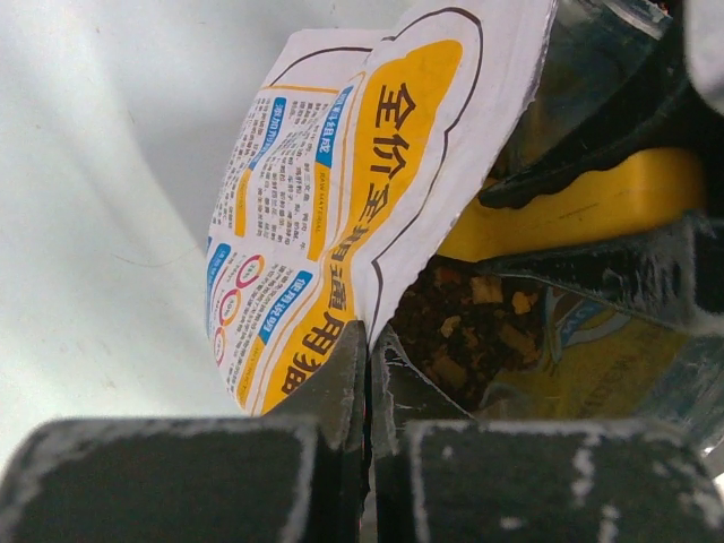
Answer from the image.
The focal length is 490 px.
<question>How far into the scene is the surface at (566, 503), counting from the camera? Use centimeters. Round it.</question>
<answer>~3 centimeters</answer>
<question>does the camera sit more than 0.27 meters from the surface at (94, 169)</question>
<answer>yes</answer>
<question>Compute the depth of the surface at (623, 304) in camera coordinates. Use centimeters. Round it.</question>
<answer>~13 centimeters</answer>
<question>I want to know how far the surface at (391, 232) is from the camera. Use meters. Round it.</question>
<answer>~0.15 meters</answer>
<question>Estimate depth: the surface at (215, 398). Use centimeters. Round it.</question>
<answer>~42 centimeters</answer>
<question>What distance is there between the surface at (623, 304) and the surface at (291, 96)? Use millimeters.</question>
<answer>~179 millimeters</answer>
